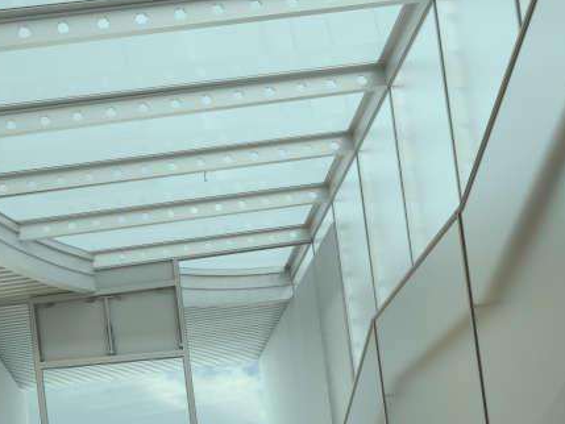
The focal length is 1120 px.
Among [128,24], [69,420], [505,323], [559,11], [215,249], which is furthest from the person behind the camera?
[215,249]

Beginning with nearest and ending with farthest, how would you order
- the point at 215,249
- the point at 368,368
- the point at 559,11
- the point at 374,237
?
the point at 559,11, the point at 368,368, the point at 374,237, the point at 215,249

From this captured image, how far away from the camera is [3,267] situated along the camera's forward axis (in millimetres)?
14017

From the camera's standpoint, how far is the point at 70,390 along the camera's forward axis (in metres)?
15.1

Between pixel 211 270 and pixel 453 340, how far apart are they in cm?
1191

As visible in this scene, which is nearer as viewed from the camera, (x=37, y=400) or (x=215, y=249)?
(x=37, y=400)

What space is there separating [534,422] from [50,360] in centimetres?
1266

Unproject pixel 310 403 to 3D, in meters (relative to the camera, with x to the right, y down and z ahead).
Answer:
(0.38, 2.61, 15.46)

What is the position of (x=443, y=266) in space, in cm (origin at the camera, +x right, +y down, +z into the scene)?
(59, 20, 422)

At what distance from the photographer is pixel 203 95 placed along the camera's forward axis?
11.1 m

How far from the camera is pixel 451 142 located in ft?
30.9

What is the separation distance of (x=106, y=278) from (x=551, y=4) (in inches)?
513

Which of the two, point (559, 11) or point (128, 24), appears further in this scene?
point (128, 24)

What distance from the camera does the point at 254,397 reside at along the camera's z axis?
1539cm

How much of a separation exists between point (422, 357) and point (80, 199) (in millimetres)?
9513

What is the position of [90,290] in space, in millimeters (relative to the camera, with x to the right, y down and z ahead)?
(-2598, 1068, 15481)

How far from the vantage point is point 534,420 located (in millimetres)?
3319

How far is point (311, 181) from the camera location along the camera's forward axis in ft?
47.4

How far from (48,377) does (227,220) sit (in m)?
3.19

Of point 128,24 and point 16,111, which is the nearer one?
point 128,24

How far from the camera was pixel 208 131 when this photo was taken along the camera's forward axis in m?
12.3

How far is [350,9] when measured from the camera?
9.71 metres

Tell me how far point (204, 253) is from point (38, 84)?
5.78 m
